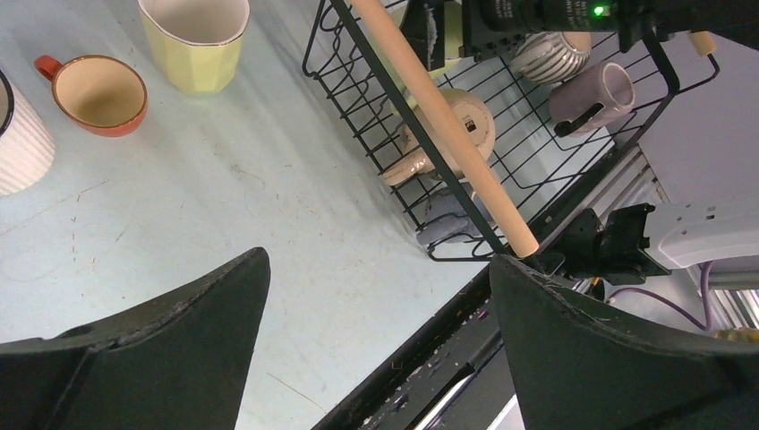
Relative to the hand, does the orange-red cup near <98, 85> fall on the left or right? Left
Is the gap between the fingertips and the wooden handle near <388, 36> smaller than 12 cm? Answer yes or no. No
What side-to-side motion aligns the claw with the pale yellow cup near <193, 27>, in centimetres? Left: 17.8 cm
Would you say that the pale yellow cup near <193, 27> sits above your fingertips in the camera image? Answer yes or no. Yes
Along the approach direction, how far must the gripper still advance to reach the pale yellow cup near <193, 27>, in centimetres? About 29.3 cm
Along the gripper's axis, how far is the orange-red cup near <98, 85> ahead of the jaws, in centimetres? About 22.6 cm
